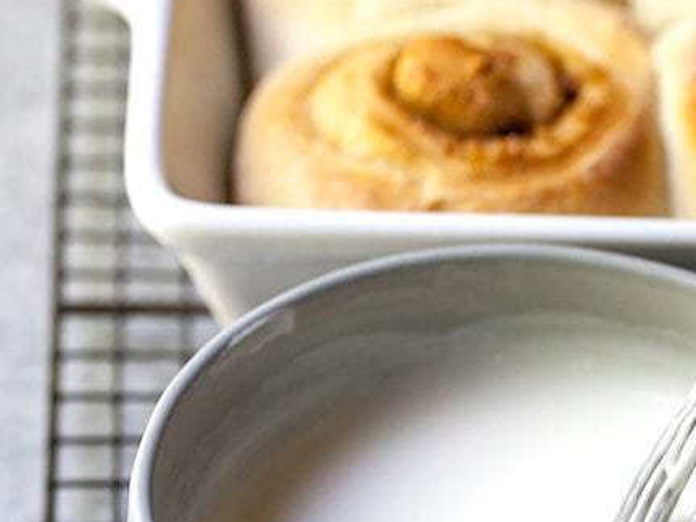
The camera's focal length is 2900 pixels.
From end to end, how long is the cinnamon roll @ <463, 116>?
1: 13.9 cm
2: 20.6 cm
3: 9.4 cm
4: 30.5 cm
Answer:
3
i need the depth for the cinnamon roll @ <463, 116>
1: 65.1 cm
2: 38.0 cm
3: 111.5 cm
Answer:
1
